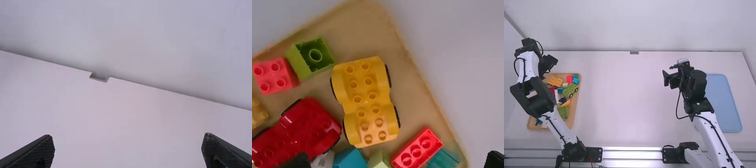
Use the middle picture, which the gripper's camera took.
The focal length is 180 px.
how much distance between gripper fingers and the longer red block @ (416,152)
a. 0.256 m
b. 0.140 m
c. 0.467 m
b. 0.140 m
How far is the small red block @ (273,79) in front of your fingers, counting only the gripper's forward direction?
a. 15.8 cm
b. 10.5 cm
b. 10.5 cm
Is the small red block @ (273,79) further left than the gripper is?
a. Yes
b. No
a. Yes
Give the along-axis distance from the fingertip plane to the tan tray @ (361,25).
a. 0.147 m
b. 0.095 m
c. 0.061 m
a. 0.147 m
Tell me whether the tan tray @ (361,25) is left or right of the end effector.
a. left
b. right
a. left
